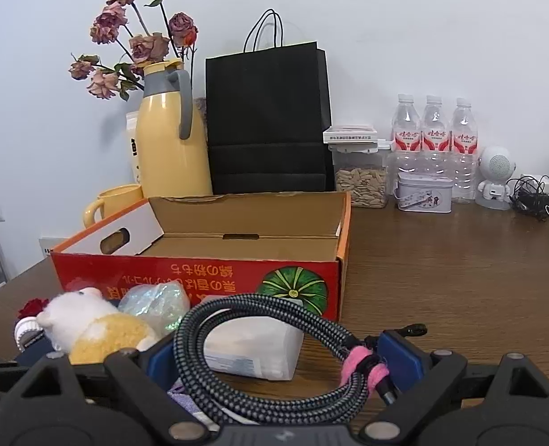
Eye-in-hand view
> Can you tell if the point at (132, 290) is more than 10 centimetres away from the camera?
yes
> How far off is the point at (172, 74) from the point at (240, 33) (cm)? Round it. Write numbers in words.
twenty-six centimetres
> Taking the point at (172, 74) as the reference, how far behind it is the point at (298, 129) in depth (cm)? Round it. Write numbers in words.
nine centimetres
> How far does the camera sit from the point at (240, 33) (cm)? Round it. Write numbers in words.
seventy-one centimetres
